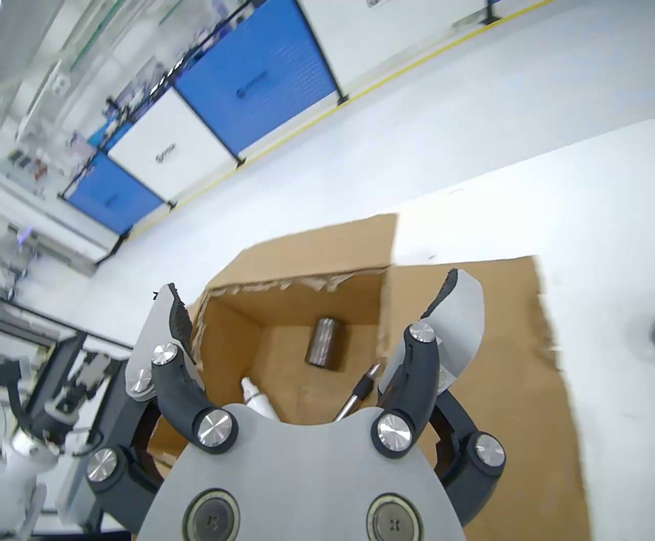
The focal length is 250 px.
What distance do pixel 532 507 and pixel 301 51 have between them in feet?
9.646

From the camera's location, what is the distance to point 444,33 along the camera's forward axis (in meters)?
2.024

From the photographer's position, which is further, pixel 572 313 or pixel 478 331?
pixel 572 313

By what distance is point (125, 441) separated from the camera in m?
0.069

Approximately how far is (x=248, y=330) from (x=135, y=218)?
431.2 centimetres

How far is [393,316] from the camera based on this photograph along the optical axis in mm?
219

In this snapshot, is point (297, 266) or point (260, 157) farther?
point (260, 157)

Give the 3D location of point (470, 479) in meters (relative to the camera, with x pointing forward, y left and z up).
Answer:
(0.061, -0.042, -0.058)

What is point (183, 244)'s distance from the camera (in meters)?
2.731

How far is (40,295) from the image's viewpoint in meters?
3.581

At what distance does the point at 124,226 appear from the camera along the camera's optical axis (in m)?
3.929

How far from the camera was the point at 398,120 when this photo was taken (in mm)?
1850

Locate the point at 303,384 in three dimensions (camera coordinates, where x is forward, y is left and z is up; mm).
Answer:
(399, 18, -198)

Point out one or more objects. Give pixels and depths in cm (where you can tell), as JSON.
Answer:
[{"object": "tube", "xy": [258, 402]}, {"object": "pen", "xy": [358, 392], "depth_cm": 32.9}, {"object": "cylinder", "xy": [324, 349], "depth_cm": 37.3}]

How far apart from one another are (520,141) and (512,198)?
120.6cm

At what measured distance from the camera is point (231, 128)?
2741mm

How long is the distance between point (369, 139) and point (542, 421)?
6.721ft

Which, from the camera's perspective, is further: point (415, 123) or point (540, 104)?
point (415, 123)
